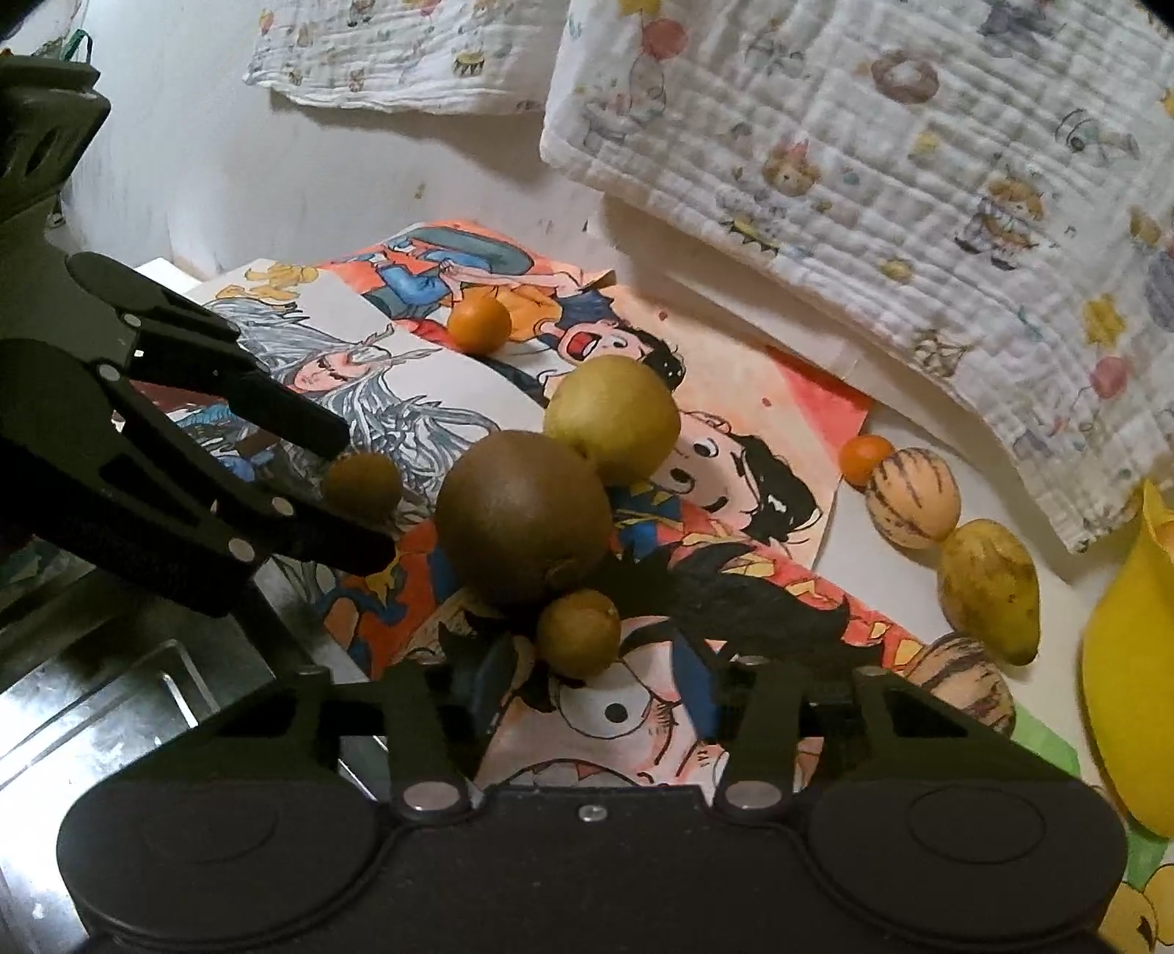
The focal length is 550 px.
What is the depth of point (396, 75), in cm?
35.0
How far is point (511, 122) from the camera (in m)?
0.345
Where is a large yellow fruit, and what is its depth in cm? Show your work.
Pixel: (613, 412)
Opposite edges: (566, 375), (666, 458)
Span in pixels = sqrt((666 - 566)^2 + (458 - 375)^2) = 130 px
Real span ≈ 5.3 cm
Distance from the camera = focal length * real span / span in pixels = 550 * 5.3 / 130 = 22.4 cm
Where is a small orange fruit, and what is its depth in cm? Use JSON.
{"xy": [478, 326], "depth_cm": 28.0}
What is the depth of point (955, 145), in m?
0.191
